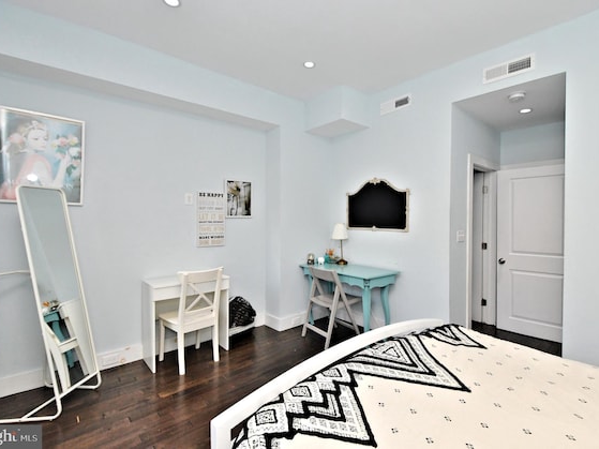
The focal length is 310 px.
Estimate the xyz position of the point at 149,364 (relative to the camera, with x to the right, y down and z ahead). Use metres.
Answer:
(-1.33, 1.25, 2.86)

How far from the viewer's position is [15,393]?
2442 mm

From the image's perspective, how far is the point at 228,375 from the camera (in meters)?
2.69

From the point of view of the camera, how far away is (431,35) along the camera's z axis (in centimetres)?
246

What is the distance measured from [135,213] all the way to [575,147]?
12.1 ft

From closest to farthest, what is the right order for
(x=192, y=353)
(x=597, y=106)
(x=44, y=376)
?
(x=597, y=106) < (x=44, y=376) < (x=192, y=353)

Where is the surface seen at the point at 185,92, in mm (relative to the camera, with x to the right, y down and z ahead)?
(-1058, -1235, 2989)

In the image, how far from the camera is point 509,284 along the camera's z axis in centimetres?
361

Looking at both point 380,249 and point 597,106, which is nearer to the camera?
point 597,106

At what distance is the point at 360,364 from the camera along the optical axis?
4.84ft

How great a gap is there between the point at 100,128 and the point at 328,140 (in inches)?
100

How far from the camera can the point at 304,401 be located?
3.94 ft

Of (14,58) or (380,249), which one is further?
(380,249)

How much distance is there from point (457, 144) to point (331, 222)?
1800 mm

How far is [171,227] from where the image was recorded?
323 cm

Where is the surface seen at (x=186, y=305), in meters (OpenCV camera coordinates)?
(-1.12, 0.82, 3.20)

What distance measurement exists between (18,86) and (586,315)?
14.9 ft

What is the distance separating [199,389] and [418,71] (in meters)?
3.46

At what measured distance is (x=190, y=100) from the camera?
302 centimetres

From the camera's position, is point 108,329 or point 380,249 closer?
point 108,329

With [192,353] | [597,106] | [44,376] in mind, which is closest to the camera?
[597,106]

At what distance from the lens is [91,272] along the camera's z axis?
2.81 metres

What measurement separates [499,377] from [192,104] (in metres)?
3.17
